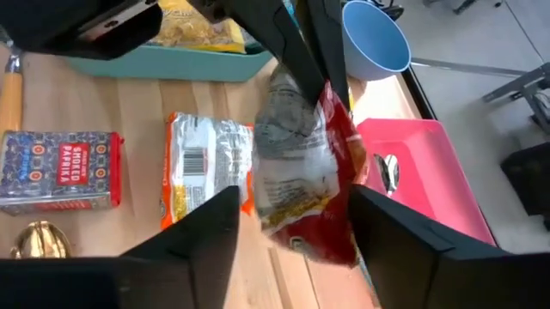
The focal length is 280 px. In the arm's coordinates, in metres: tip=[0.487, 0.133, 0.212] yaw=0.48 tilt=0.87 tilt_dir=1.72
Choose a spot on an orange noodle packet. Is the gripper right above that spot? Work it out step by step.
Orange noodle packet: pixel (206, 163)
Where the gripper would land: (292, 205)
Error right in the image ≈ -0.017 m
Error up in the image ≈ 0.087 m
Image right, in the arm's axes = (cos(yaw), sin(yaw)) = (cos(0.48), sin(0.48)) = (0.887, 0.462)
Image up, in the arm's axes = (-sin(yaw), cos(yaw)) = (-0.462, 0.887)
Move = error right × image right + error up × image up = -0.017 × (0.887, 0.462) + 0.087 × (-0.462, 0.887) = (-0.055, 0.069) m
Goal = tip + move = (0.487, 0.133) + (-0.055, 0.069) = (0.432, 0.202) m
Length of the move = √((-0.055)² + 0.069²) = 0.088 m
Lined up (within 0.02 m)? 0.088 ≥ 0.02, so no
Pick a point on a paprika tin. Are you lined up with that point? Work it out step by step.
Paprika tin: pixel (58, 170)
Where the gripper would land: (292, 205)
Error right in the image ≈ -0.137 m
Error up in the image ≈ 0.055 m
Image right, in the arm's axes = (cos(yaw), sin(yaw)) = (cos(0.48), sin(0.48)) = (0.887, 0.462)
Image up, in the arm's axes = (-sin(yaw), cos(yaw)) = (-0.462, 0.887)
Move = error right × image right + error up × image up = -0.137 × (0.887, 0.462) + 0.055 × (-0.462, 0.887) = (-0.147, -0.015) m
Goal = tip + move = (0.487, 0.133) + (-0.147, -0.015) = (0.340, 0.118) m
Length of the move = √((-0.147)² + (-0.015)²) = 0.148 m
Lined up (within 0.02 m)? 0.148 ≥ 0.02, so no
